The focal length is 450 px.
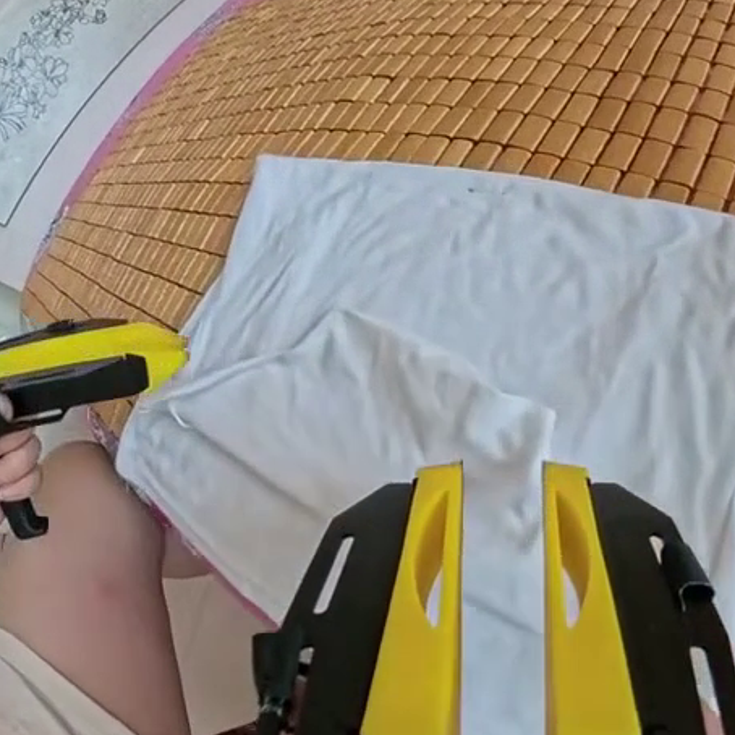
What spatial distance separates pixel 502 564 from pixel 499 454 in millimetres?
50

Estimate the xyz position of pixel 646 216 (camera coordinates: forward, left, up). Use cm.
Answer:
(20.3, -13.7, 8.6)

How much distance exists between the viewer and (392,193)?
0.979 ft

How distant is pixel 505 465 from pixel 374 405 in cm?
8.0

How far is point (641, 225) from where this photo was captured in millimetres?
202

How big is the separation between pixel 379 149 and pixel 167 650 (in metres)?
0.433

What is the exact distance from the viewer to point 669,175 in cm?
21.6

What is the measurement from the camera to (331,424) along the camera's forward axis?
0.252 metres

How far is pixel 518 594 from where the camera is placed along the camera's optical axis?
0.550 ft

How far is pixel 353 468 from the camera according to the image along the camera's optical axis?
23.4cm

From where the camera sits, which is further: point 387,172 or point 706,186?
point 387,172

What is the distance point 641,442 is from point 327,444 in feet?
0.527

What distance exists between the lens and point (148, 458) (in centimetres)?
33.0

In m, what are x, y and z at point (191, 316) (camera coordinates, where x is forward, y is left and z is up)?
(0.362, 0.140, 0.043)

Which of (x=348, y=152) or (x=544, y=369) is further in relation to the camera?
(x=348, y=152)

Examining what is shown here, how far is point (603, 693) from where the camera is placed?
0.048 m

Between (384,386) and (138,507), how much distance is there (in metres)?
0.289

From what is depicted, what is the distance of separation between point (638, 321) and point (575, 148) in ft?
0.451

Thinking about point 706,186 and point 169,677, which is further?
point 169,677

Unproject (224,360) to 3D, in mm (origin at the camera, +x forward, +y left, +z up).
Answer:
(320, 100, 7)

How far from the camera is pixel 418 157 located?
31.4cm
